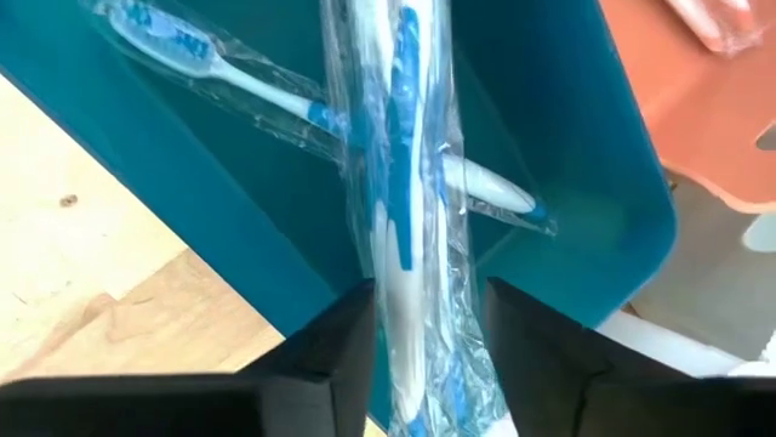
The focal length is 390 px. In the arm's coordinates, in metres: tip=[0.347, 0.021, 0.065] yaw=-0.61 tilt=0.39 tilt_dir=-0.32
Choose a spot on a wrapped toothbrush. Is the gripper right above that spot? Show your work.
Wrapped toothbrush: pixel (412, 352)
Where the gripper would land: (427, 291)
Offset right in the image ≈ -0.008 m
Offset up in the image ≈ -0.013 m
Image right, in the arm's axes = (cos(yaw), sin(yaw)) = (cos(-0.61), sin(-0.61)) = (0.820, -0.573)
Image up, in the arm's axes = (-sin(yaw), cos(yaw)) = (0.573, 0.820)
Move = offset right · image right + offset up · image up = -0.008 · (0.820, -0.573) + (-0.013) · (0.573, 0.820) = (-0.014, -0.006) m
Goal = tip + move = (0.347, 0.021) + (-0.014, -0.006) = (0.333, 0.015) m
Distance to move = √((-0.014)² + (-0.006)²) = 0.015 m
Lined up (within 0.02 m)? 0.015 < 0.02, so yes
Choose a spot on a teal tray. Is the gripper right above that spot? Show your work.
Teal tray: pixel (182, 182)
Where the gripper would land: (427, 291)
Offset right in the image ≈ -0.061 m
Offset up in the image ≈ 0.029 m
Image right, in the arm's axes = (cos(yaw), sin(yaw)) = (cos(-0.61), sin(-0.61)) = (0.820, -0.573)
Image up, in the arm's axes = (-sin(yaw), cos(yaw)) = (0.573, 0.820)
Move = offset right · image right + offset up · image up = -0.061 · (0.820, -0.573) + 0.029 · (0.573, 0.820) = (-0.033, 0.059) m
Goal = tip + move = (0.347, 0.021) + (-0.033, 0.059) = (0.314, 0.080) m
Distance to move = √((-0.033)² + 0.059²) = 0.068 m
Lined up (within 0.02 m)? 0.068 ≥ 0.02, so no
